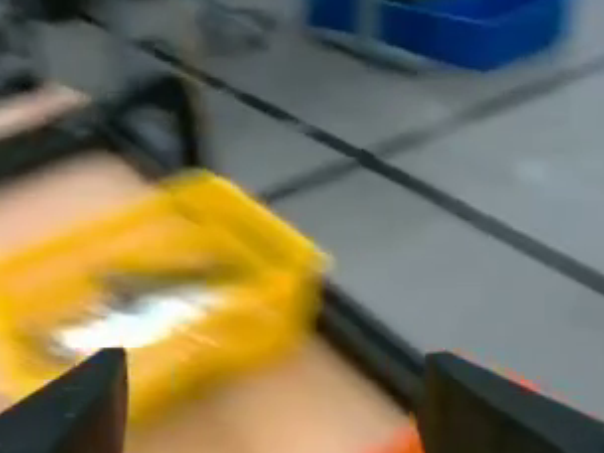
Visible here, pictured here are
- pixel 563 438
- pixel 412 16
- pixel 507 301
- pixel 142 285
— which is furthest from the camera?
pixel 412 16

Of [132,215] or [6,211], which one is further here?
[6,211]

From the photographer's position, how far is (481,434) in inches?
3.40

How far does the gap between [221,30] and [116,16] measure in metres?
1.18

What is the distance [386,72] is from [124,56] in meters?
1.13

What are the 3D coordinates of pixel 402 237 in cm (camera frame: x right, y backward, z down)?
(27.4, -187.9, 3.3)

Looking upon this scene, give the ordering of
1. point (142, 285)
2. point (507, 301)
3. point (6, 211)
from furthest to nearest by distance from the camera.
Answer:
point (507, 301) > point (6, 211) > point (142, 285)

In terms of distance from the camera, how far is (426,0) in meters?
3.04

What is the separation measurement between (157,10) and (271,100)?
1.36 metres

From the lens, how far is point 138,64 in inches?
101.08

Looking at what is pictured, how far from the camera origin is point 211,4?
11.696 ft

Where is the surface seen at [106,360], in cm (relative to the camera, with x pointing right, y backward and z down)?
(-3.0, -9.4, 2.1)

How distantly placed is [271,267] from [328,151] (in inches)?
79.60

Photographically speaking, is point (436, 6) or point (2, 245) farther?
point (436, 6)

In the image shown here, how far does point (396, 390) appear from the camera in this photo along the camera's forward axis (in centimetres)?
29.4

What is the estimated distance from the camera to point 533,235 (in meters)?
1.85

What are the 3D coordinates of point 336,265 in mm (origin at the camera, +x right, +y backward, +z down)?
(88, -1787, 108)

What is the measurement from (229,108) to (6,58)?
1.03 m

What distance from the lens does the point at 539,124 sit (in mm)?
2398

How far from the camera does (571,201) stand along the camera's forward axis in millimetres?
1983

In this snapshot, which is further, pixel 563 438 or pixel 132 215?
pixel 132 215

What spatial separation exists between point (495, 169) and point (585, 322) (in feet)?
2.37

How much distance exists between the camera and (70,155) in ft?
1.72
